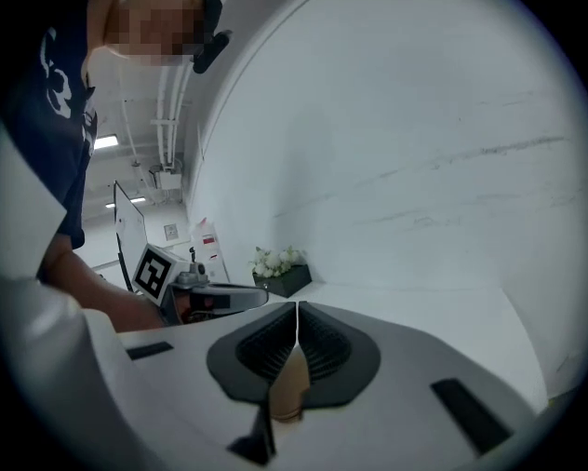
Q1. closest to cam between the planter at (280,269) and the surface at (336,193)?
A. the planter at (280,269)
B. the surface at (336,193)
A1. B.

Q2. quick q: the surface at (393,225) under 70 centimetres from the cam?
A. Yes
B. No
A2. A.

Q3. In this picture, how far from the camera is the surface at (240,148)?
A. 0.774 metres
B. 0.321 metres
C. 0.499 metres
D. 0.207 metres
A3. A.

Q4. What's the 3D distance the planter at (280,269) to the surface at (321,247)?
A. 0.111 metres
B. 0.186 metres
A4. B.

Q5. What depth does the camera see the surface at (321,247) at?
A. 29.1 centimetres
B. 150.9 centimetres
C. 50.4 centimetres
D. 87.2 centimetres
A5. C.

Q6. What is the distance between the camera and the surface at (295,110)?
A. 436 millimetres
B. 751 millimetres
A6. A.

